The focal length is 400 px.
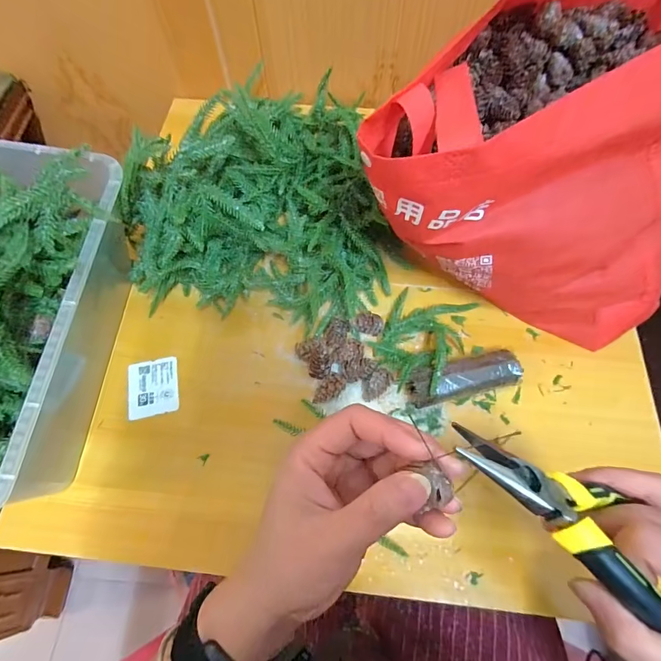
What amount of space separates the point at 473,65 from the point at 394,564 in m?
0.479

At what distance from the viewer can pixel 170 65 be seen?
57.3 centimetres

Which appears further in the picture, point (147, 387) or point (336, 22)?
point (336, 22)

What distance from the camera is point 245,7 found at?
19.46 inches

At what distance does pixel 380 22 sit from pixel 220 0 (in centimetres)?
19.9

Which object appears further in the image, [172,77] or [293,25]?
[172,77]

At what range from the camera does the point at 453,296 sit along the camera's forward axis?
1.448 ft

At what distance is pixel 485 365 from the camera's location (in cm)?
38.3

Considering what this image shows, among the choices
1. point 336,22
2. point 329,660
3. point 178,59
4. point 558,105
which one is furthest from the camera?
point 178,59

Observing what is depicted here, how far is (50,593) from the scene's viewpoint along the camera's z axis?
2.319 ft

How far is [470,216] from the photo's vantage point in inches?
12.75

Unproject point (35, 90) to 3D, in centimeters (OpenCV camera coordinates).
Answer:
(-46.7, -38.0, 63.3)

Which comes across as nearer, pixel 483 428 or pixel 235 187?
pixel 483 428

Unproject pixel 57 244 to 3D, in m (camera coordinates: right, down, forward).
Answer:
(-0.225, -0.071, 0.330)

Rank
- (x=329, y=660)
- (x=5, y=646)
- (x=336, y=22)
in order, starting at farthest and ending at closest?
(x=5, y=646)
(x=336, y=22)
(x=329, y=660)

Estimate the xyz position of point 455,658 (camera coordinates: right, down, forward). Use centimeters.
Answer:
(11.0, 28.8, 35.1)

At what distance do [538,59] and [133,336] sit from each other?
0.509 metres

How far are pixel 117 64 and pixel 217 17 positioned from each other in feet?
0.602

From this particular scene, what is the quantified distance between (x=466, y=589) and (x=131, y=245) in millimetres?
467

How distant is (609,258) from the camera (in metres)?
0.355

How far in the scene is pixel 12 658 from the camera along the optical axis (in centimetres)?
149.2

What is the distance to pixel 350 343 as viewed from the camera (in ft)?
1.316

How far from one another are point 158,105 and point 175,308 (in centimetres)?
37.8
